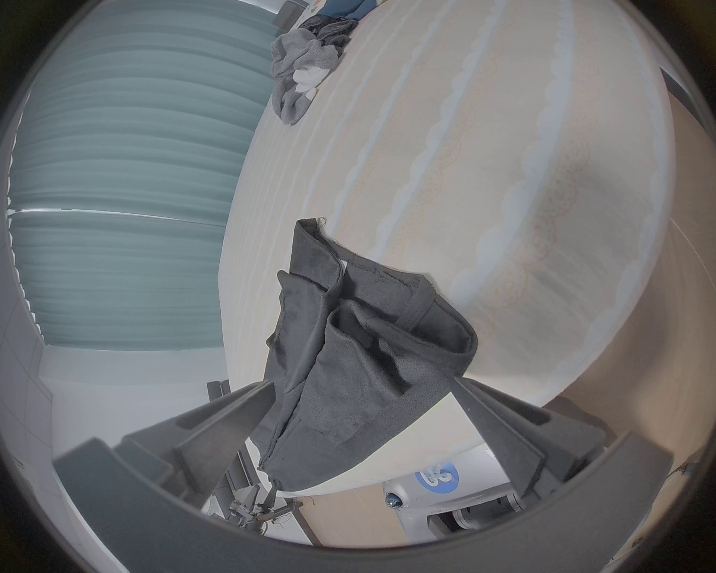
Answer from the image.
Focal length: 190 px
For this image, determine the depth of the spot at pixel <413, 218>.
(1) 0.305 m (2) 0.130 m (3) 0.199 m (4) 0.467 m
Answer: 2
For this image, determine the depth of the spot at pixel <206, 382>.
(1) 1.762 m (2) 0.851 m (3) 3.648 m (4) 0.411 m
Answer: 1
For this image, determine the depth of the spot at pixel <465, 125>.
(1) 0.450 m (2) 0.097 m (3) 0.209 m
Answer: 2
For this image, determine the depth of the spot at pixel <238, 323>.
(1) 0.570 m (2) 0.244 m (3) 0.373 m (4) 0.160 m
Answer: 1
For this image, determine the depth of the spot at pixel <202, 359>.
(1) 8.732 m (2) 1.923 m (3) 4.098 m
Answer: 2
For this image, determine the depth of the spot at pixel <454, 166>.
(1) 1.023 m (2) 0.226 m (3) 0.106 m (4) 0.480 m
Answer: 3
